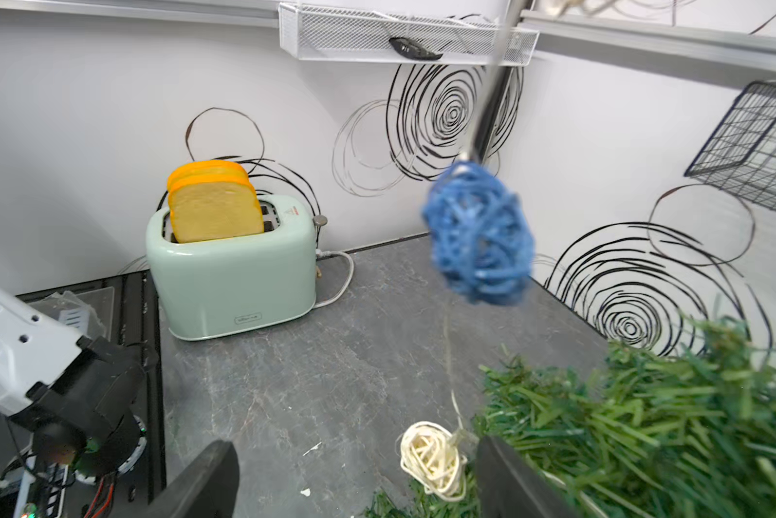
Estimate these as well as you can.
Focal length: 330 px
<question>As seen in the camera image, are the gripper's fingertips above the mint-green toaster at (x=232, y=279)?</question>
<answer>No.</answer>
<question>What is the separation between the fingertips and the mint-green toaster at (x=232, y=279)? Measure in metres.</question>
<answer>Distance is 0.387 metres.</answer>
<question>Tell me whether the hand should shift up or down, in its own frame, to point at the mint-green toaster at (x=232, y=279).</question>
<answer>It's down in the gripper's frame.</answer>
